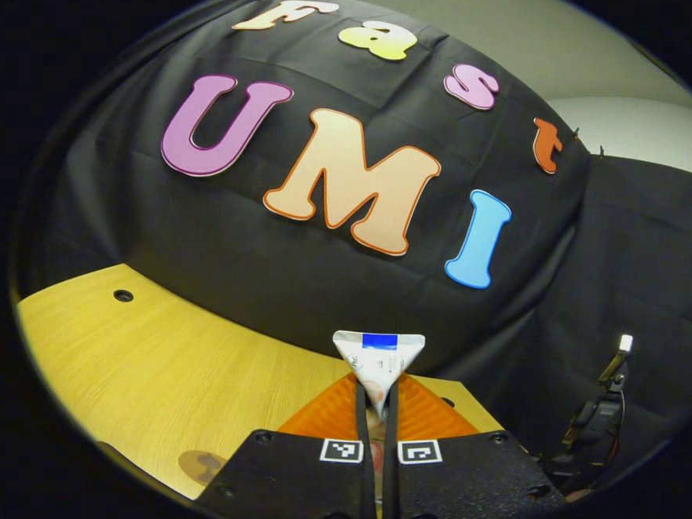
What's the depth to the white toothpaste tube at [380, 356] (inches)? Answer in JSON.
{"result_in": 4.9}
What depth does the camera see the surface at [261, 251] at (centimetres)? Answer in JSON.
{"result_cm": 55.1}
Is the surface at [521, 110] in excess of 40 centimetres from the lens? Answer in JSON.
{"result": true}
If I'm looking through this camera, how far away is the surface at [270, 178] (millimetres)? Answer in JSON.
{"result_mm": 515}
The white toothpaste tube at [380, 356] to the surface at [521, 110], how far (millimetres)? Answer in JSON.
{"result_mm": 953}
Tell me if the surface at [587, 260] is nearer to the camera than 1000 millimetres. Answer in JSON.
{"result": true}
